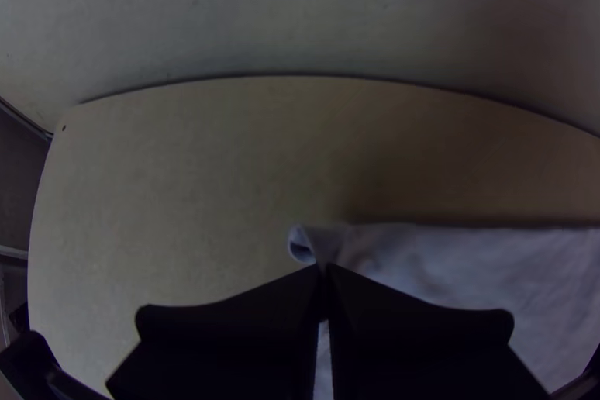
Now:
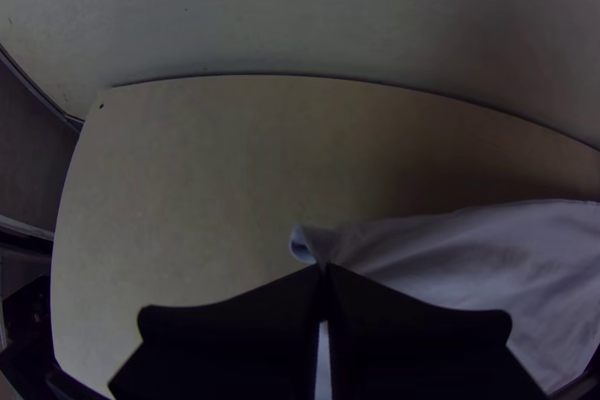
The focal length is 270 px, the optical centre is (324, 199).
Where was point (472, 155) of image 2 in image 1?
[518, 178]
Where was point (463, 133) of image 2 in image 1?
[507, 148]
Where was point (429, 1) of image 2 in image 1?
out of view
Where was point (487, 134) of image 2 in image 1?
[535, 147]
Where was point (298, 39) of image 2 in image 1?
[274, 24]
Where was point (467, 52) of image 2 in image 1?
[513, 35]
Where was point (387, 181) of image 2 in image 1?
[406, 227]
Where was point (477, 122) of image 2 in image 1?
[522, 130]
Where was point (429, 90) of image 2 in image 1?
[461, 87]
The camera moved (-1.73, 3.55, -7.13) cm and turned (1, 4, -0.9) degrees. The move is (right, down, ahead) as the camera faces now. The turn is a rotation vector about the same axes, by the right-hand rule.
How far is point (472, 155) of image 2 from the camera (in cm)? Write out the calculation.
Same point in image 1: (518, 178)
Lens distortion: too large to triangulate
Depth by eye ≈ 24.7 cm
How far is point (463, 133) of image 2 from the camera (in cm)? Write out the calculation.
Same point in image 1: (507, 148)
Lens distortion: too large to triangulate
Depth by eye ≈ 25.3 cm
